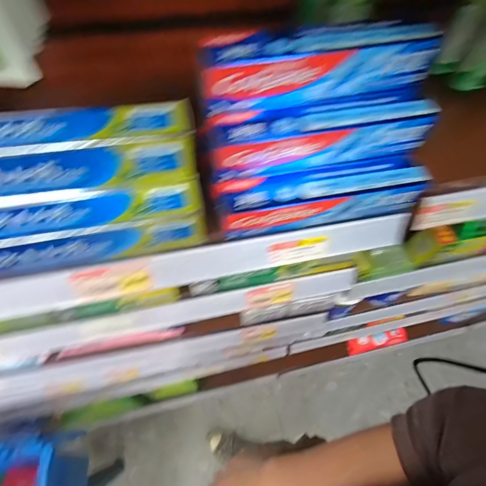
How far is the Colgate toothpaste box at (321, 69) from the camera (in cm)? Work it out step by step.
Opposite edges: (200, 74), (436, 54)
Physical span ≈ 20.6 cm
Span in pixels = √((436 − 200)² + (74 − 54)²) = 237 px
Focal length ≈ 330 px
Distance from the camera = focal length × physical span / span in pixels = 330 × 20.6 / 237 = 28.7 cm
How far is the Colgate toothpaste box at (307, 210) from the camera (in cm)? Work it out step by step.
Opposite edges: (220, 218), (426, 186)
Physical span ≈ 20.8 cm
Span in pixels = √((426 − 220)² + (218 − 186)²) = 208 px
Distance from the camera = focal length × physical span / span in pixels = 330 × 20.8 / 208 = 33.0 cm
